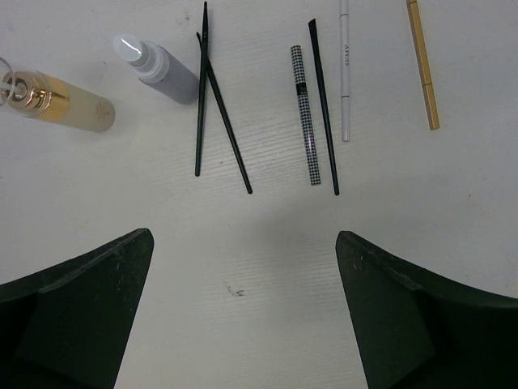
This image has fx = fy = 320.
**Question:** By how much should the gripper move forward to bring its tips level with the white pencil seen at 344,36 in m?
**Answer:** 0.214 m

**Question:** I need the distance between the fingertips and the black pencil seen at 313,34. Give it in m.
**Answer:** 0.226 m

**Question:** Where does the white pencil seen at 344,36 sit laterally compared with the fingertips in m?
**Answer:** right: 0.085 m

